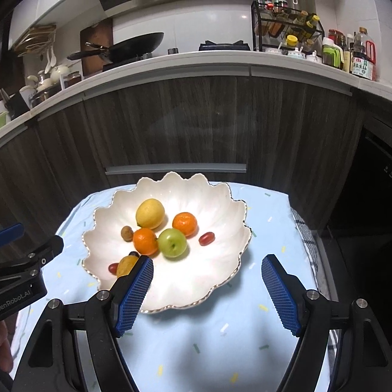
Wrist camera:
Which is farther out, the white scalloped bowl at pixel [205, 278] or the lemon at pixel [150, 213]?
The lemon.

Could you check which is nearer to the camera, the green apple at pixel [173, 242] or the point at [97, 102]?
The green apple at pixel [173, 242].

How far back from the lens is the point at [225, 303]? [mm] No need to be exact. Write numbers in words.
Two hundred thirty-five millimetres.

